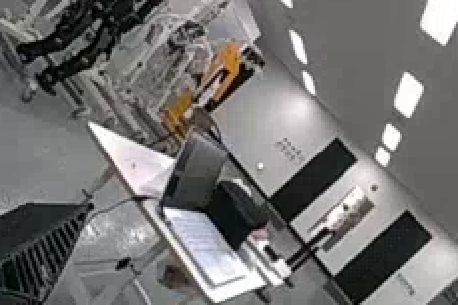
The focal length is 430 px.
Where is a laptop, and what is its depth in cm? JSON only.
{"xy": [202, 158], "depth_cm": 129.5}
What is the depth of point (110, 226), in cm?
261.6
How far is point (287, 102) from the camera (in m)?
8.574
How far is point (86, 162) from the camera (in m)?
3.024
